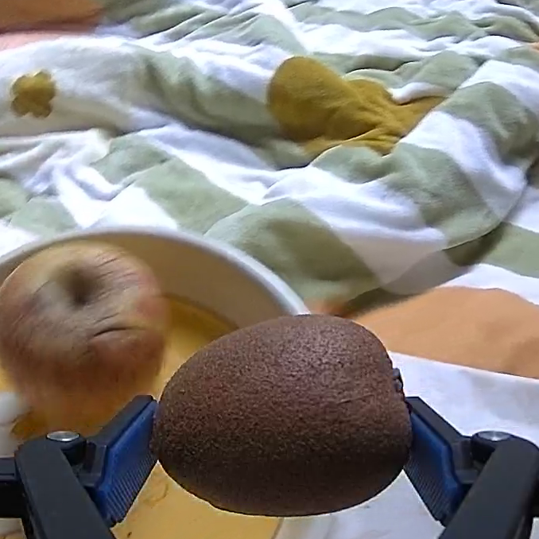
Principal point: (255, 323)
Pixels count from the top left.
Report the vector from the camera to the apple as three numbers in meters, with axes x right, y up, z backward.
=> (-0.067, -0.020, -0.197)
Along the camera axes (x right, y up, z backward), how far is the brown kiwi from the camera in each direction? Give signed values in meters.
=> (0.002, -0.030, -0.112)
